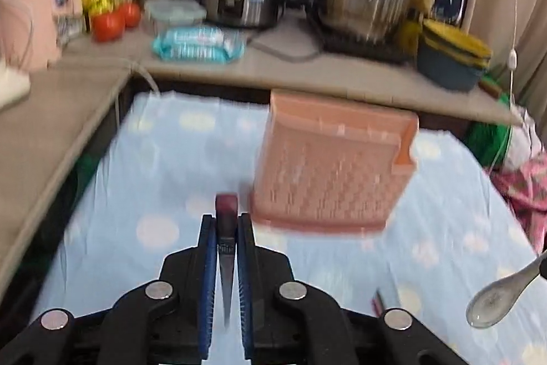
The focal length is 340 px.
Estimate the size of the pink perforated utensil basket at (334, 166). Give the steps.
Real span ~ 15.8 cm
Opposite edges: (324, 232), (347, 101)
Span in the image = sqrt((347 - 324)**2 + (232 - 101)**2) = 133 px
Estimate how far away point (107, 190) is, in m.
0.41
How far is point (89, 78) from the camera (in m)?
0.58
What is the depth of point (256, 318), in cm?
6.9
